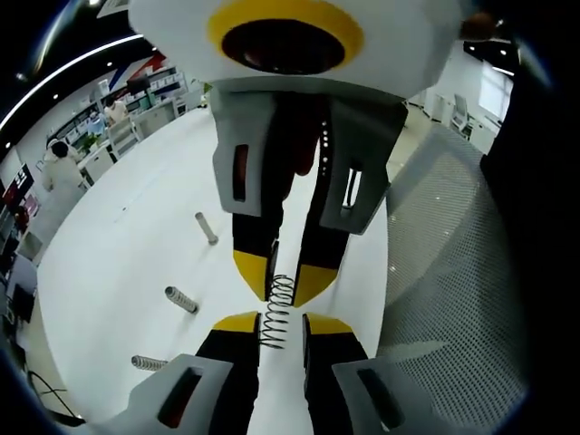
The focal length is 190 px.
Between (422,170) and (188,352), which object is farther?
(422,170)

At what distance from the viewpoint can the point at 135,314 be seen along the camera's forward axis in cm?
19.7

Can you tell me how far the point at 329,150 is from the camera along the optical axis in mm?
77

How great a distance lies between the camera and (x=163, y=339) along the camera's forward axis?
177 millimetres

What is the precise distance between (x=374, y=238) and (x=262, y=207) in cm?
21.3

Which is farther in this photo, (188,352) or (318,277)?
(188,352)

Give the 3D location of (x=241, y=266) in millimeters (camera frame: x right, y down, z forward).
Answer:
(-26, 24, 108)

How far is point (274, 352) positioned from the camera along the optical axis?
0.170 meters

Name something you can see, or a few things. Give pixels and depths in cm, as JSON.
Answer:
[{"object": "plain pin", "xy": [207, 227], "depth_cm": 25.0}]

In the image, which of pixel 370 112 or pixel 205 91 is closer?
pixel 370 112

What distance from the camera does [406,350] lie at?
0.140 meters

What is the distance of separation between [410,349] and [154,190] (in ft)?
1.895

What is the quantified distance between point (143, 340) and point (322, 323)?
0.252 meters

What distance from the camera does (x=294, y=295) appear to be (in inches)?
4.48

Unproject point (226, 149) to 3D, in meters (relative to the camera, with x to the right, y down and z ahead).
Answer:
(-0.027, -0.035, 0.080)

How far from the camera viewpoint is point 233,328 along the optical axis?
0.267ft

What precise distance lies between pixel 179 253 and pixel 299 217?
197 mm

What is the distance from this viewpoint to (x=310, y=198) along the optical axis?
31.6 cm
